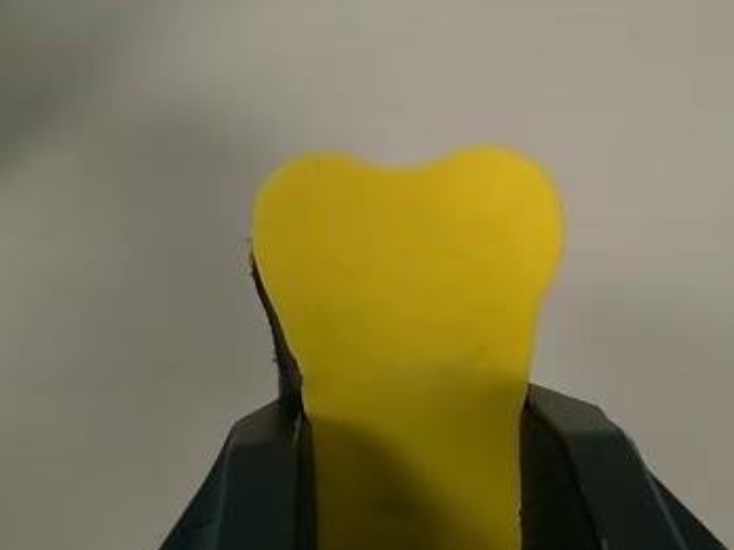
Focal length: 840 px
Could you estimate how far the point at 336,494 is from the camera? 9.0 cm
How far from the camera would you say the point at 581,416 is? 8.9 cm
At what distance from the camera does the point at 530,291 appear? 9.6 cm
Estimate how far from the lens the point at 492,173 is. 9.6 cm
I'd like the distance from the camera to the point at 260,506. 7.1 cm
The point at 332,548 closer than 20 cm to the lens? Yes
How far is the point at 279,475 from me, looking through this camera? 7.6 cm
